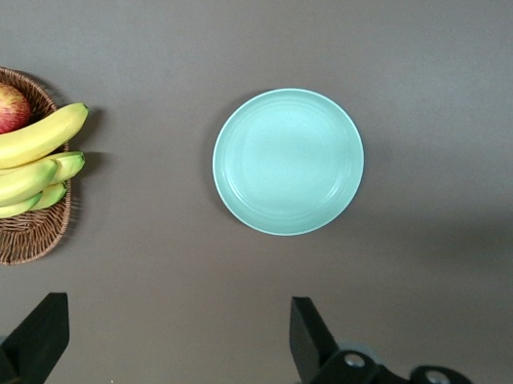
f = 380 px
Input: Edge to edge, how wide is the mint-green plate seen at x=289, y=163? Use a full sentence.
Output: For the mint-green plate seen at x=289, y=163, the width is 19.8 cm.
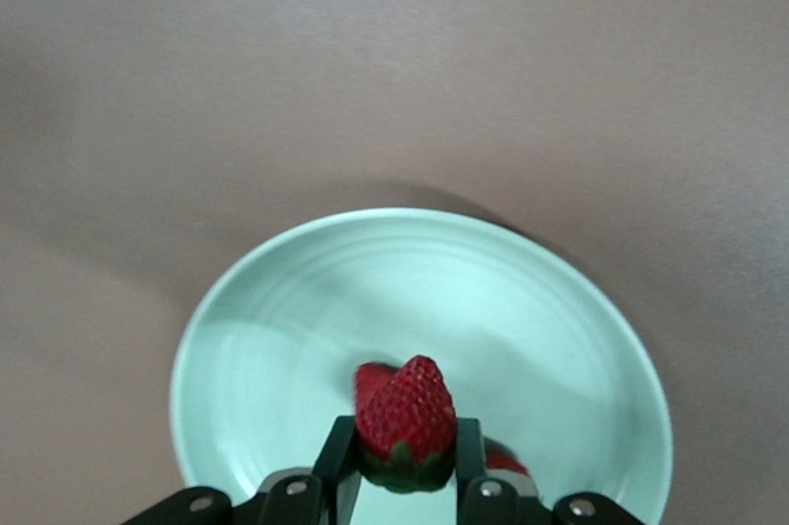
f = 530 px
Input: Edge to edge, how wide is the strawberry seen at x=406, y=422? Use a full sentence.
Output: For the strawberry seen at x=406, y=422, the width is 2.8 cm.
